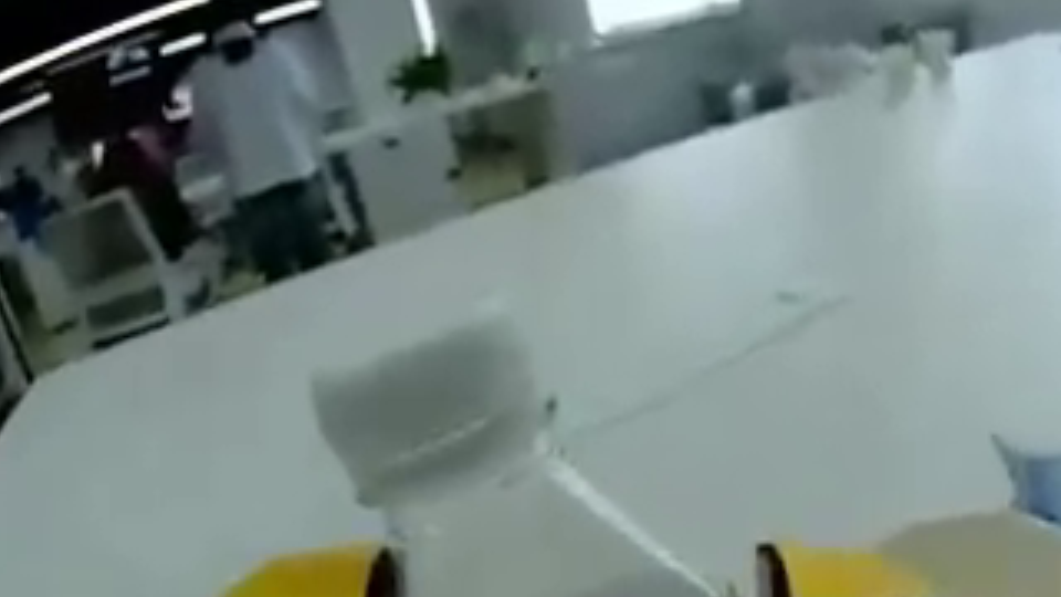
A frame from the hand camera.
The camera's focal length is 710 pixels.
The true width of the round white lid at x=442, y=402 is 0.7 in.
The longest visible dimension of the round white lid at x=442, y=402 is 1.2 in.
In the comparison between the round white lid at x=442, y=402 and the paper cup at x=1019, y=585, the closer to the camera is the round white lid.
